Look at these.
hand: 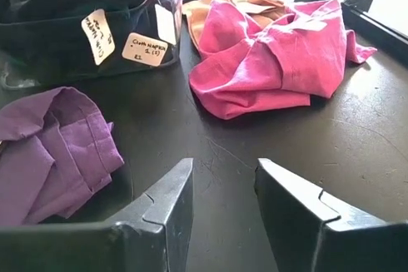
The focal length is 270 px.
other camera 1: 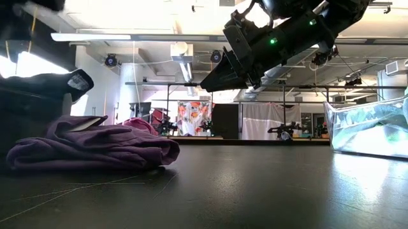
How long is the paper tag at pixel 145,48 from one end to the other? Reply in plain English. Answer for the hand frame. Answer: Maybe 5.0 cm.
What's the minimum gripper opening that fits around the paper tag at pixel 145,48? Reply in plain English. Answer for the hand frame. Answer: About 3.1 cm, judging by the image.
